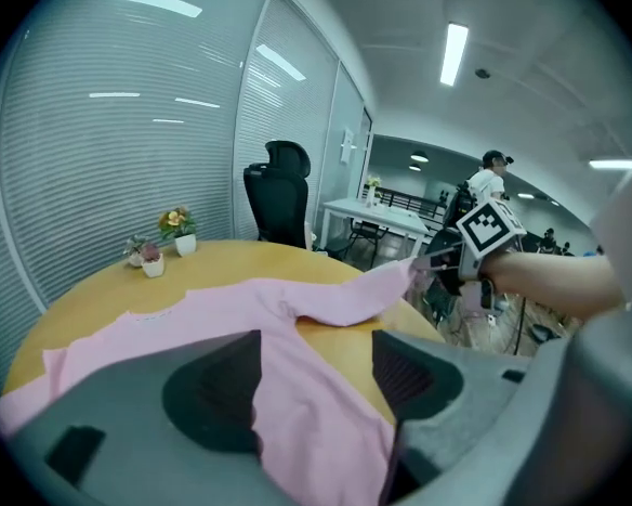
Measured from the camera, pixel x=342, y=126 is 175.4 centimetres away.
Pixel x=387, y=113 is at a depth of 262.1 centimetres.
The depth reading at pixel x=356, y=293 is 35.9 centimetres.
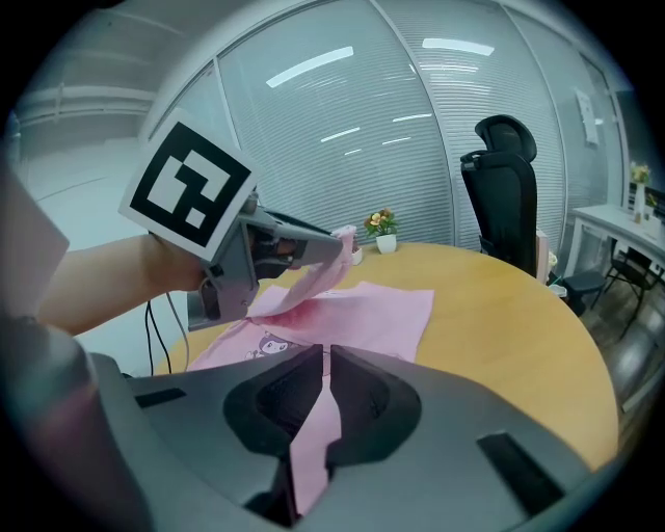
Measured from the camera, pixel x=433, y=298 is 27.0 centimetres away.
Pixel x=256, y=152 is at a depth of 76.2 centimetres.
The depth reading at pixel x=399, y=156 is 64.8 centimetres.
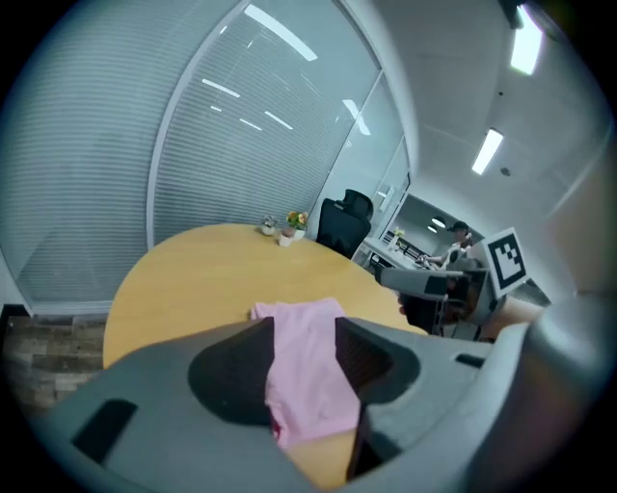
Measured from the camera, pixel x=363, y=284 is 63.6 centimetres away.
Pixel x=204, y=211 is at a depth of 67.9 centimetres.
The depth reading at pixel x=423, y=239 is 349.7 centimetres.
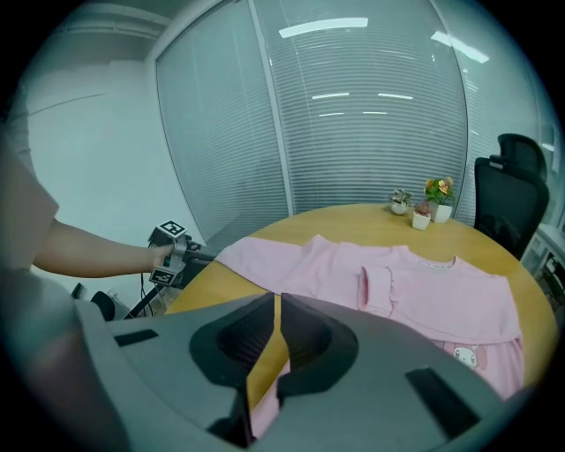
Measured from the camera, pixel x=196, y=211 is 122.4 centimetres away.
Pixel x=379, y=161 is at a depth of 54.8 centimetres.
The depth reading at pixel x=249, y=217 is 102.3 centimetres.
